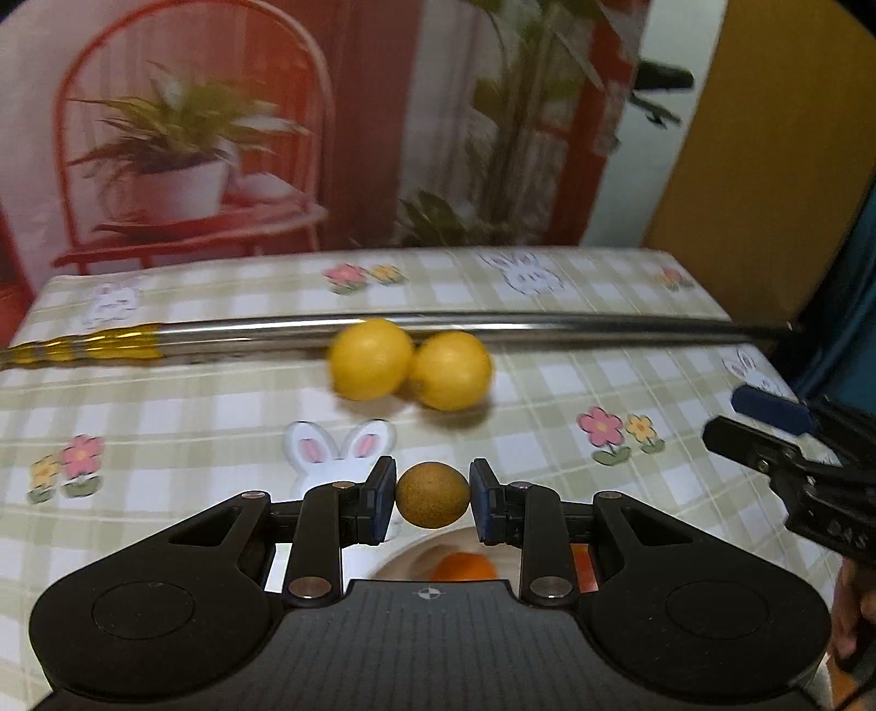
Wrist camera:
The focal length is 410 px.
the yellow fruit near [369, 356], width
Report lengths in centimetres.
Maybe 5.7 centimetres.
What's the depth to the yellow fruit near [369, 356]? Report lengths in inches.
Around 10.7 inches.
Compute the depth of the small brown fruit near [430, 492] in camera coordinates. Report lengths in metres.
0.140 metres.
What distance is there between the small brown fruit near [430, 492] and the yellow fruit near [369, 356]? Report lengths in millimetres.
Estimated: 146 millimetres.
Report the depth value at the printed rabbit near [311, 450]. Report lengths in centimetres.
Somewhere near 26.6 centimetres.
